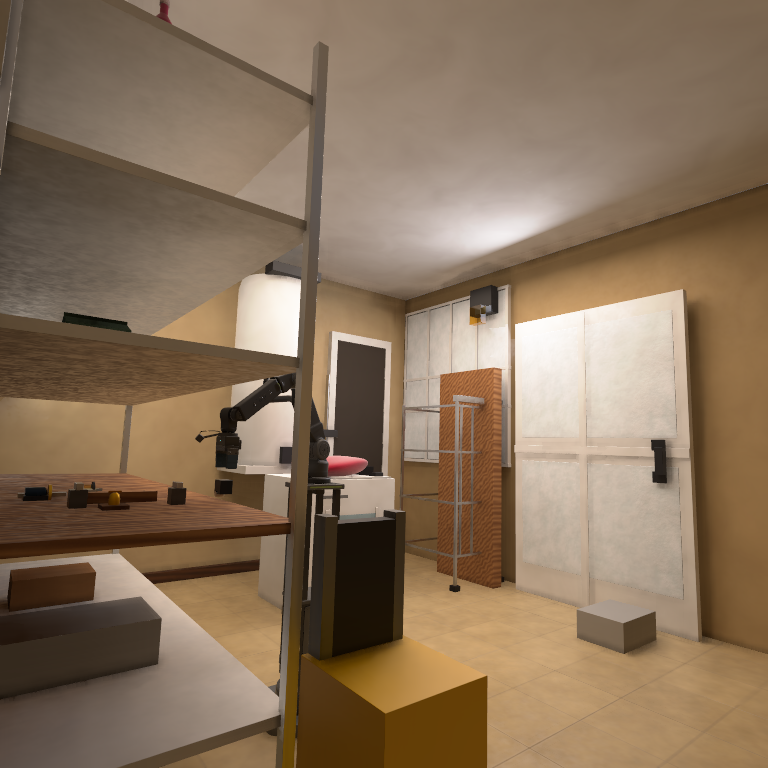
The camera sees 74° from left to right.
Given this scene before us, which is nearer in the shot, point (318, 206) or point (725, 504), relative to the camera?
point (318, 206)

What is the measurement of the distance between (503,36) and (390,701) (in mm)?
2307

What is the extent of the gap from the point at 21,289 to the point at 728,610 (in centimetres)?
404.9

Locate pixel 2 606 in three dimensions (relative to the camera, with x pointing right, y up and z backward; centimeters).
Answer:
(-158.2, -92.3, -210.2)

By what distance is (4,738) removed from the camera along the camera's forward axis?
118.6cm

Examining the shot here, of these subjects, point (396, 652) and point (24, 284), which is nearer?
point (396, 652)

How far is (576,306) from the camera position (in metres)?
3.95

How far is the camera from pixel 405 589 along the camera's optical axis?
3.86 m

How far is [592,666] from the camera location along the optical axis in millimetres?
2566

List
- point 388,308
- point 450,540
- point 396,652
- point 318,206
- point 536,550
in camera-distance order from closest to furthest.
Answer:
1. point 396,652
2. point 318,206
3. point 536,550
4. point 450,540
5. point 388,308

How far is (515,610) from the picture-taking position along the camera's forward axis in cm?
343.2

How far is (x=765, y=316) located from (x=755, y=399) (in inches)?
19.26

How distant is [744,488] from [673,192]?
6.038ft

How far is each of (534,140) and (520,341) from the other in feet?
5.87

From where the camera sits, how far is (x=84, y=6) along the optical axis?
1216 millimetres

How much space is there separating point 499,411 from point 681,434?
1.37 meters

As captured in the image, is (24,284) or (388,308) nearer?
(24,284)

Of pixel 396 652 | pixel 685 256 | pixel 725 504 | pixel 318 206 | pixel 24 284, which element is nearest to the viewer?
pixel 396 652

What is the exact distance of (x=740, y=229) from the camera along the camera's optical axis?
10.209ft

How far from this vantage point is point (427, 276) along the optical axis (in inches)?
190.55

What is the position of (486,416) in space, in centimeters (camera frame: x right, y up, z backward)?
(84.5, -26.8, -417.9)

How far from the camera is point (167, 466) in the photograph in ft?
13.02

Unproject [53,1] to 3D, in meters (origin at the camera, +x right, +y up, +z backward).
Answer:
(-0.786, 0.909, -1.205)
